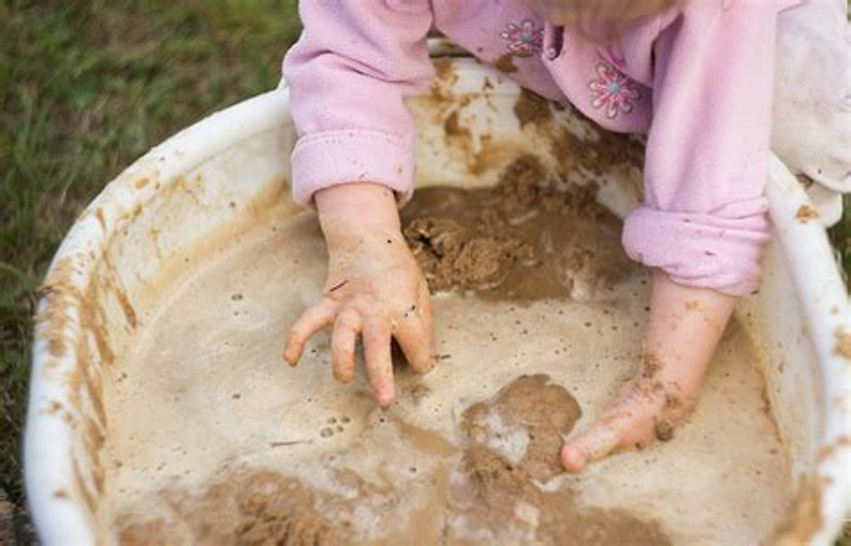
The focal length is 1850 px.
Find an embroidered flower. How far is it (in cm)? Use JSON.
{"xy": [613, 90], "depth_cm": 97.5}
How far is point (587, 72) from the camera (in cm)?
96.8
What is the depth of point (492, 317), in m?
0.992
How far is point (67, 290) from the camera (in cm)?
89.6
